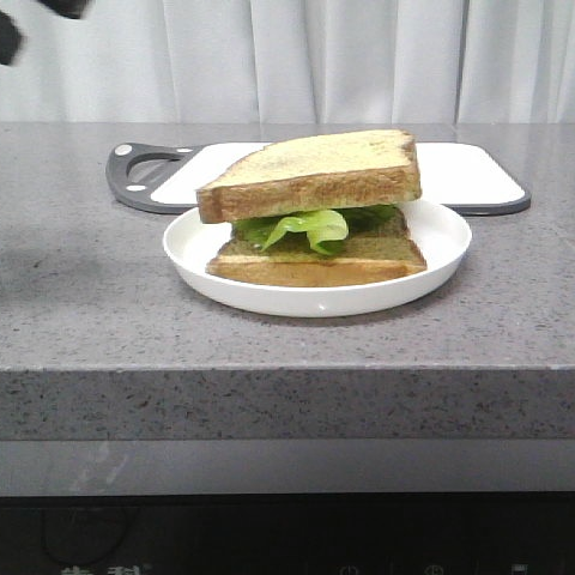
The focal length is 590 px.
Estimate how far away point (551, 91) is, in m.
0.849
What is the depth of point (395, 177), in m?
0.286
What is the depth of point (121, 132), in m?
0.864
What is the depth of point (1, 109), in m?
0.842
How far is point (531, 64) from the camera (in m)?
0.833
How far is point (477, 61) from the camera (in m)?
0.807
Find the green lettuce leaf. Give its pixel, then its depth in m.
(265, 231), 0.316 m
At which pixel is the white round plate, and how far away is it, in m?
(189, 243), 0.371 m
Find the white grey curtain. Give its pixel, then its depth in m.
(85, 62), 0.830 m
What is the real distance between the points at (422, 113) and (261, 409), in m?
0.661
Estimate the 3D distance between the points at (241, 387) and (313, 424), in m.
0.037
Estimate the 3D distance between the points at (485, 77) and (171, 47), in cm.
43.3
